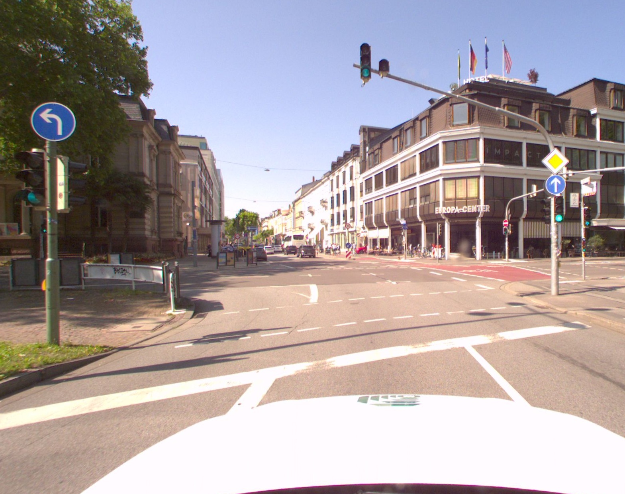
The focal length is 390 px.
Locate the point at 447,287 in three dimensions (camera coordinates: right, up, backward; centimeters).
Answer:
(497, -145, -1342)

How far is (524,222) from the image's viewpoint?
3282 cm

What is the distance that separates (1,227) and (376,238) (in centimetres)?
4226

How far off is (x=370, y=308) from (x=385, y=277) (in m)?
7.92

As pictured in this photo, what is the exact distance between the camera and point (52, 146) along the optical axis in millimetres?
6960

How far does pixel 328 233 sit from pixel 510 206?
49.8 metres

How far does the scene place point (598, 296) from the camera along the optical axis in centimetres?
995

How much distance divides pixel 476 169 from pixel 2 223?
36.7m

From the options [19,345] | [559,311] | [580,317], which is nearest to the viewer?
[19,345]

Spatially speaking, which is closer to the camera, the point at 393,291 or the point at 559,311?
the point at 559,311

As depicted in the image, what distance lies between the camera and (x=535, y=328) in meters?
6.65

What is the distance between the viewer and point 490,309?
8839 mm

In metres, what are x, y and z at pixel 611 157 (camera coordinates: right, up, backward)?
(30.35, 9.00, -34.29)

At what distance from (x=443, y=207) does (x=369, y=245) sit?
74.2 feet

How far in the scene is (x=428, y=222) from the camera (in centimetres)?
3687

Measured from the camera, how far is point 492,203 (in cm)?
3143

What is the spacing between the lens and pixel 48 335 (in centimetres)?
685

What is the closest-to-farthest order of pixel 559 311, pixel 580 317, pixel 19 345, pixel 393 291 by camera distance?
1. pixel 19 345
2. pixel 580 317
3. pixel 559 311
4. pixel 393 291

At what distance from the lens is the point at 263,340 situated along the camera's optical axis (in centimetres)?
699

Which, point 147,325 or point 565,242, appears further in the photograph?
point 565,242

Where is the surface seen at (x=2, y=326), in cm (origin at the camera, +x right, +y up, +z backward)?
(-564, -148, -848)

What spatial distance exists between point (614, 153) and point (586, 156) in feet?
9.16
